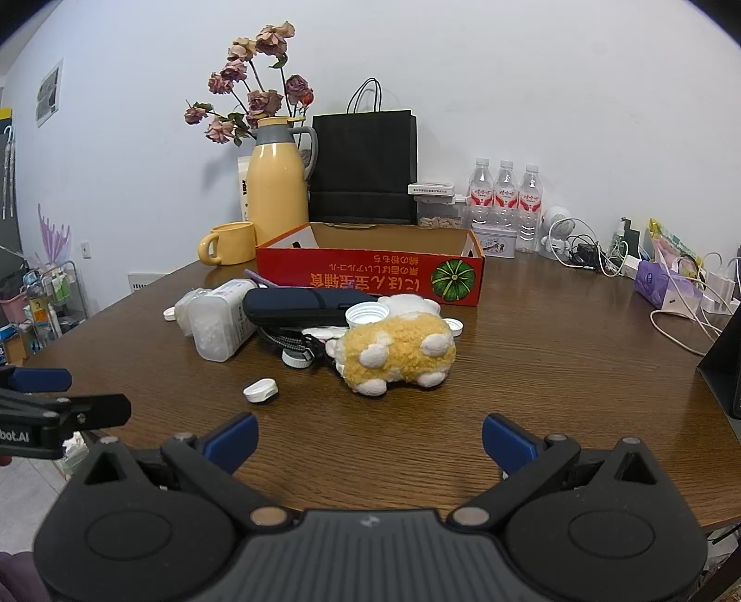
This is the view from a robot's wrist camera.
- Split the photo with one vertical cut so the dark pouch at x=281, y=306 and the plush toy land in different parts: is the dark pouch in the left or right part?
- left
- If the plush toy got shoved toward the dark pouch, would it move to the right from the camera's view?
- no
